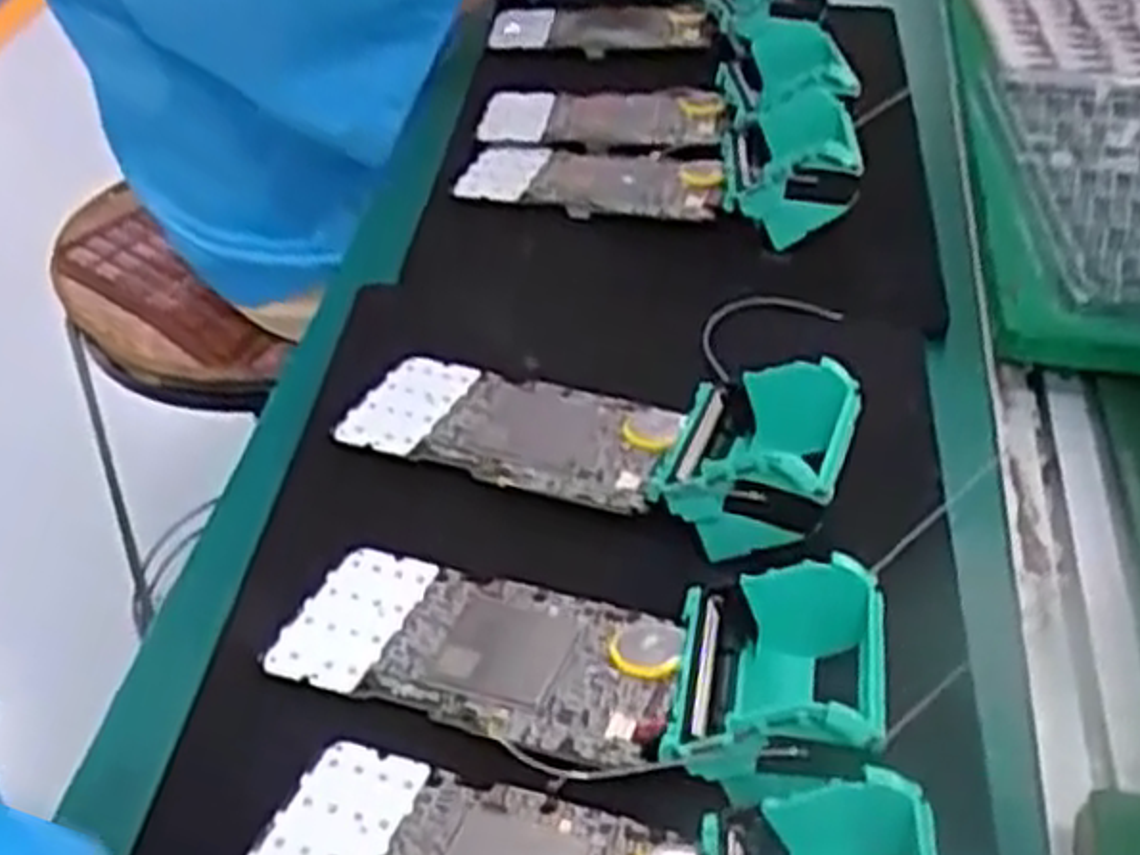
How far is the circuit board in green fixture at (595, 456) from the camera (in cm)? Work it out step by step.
Endpoints: (333, 439), (851, 446)
True size ≈ 19.1 cm
Apparent size = √((851 - 333)² + (446 - 439)²) = 518 px
Focal length ≈ 1270 px
Depth = focal length × true size / apparent size = 1270 × 19.1 / 518 = 46.8 cm
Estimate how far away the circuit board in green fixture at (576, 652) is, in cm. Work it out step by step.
Endpoints: (261, 660), (886, 668)
True size ≈ 19.4 cm
Apparent size = √((886 - 261)² + (668 - 660)²) = 625 px
Depth = focal length × true size / apparent size = 1270 × 19.4 / 625 = 39.4 cm
